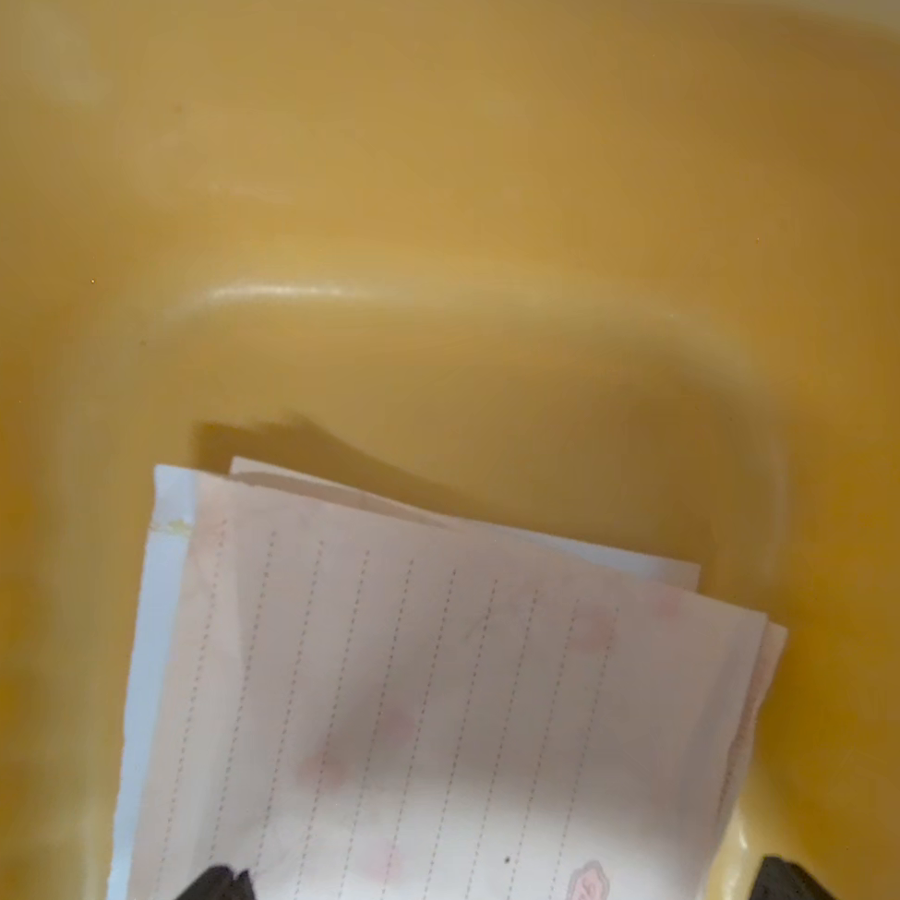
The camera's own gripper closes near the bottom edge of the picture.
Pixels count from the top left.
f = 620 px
Is the paper at (455, 717) further left than the gripper is? Yes
Approach-axis distance from fingertips to the paper at (455, 717), please. 2.6 cm
How much up or down, in tool terms, separates the jaws' aim from the paper at (455, 717)? Up: 1.0 cm
